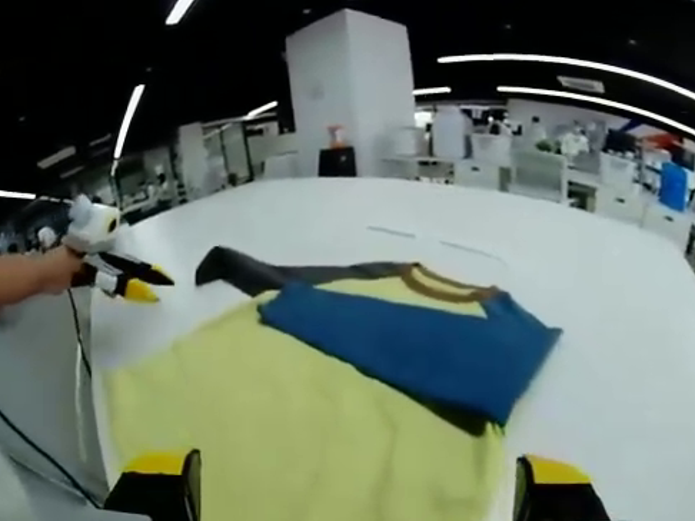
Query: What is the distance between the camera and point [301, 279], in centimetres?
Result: 42.2 centimetres
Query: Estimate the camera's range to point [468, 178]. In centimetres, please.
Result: 225.0 centimetres
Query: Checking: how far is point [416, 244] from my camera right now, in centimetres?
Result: 52.3 centimetres
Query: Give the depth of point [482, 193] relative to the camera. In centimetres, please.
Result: 89.5 centimetres
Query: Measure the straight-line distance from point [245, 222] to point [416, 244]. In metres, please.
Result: 0.530 metres
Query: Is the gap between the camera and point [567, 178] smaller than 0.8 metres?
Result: no
